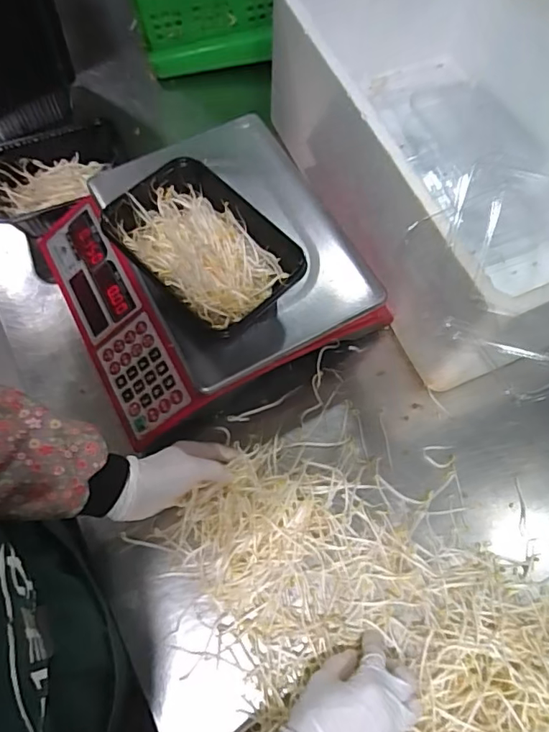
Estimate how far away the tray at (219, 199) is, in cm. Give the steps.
Endpoints: (134, 186), (272, 304)
True size ≈ 17.4 cm
Size in the image = √((272 − 134)² + (304 − 186)²) = 182 px
Focal length ≈ 520 px
Depth = focal length × true size / size in the image = 520 × 17.4 / 182 = 49.7 cm
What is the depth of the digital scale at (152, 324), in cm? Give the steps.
Endpoints: (82, 338), (326, 212)
True size ≈ 31.4 cm
Size in the image = √((326 − 82)² + (338 − 212)²) = 275 px
Depth = focal length × true size / size in the image = 520 × 31.4 / 275 = 59.4 cm
